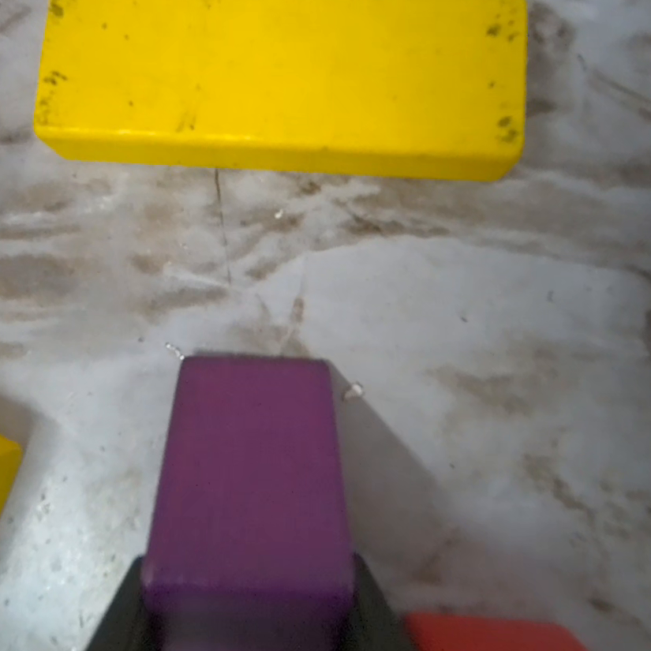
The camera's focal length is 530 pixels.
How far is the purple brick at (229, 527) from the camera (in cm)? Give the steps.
True span: about 2.9 cm
Opposite edges: (151, 525), (347, 530)
Apparent span = sqrt((347 - 151)^2 + (530 - 525)^2) = 196 px
Distance = focal length * true span / apparent span = 530 * 2.9 / 196 = 7.8 cm
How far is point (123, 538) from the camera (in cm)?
10.4
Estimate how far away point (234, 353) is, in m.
0.107
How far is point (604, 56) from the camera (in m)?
0.107
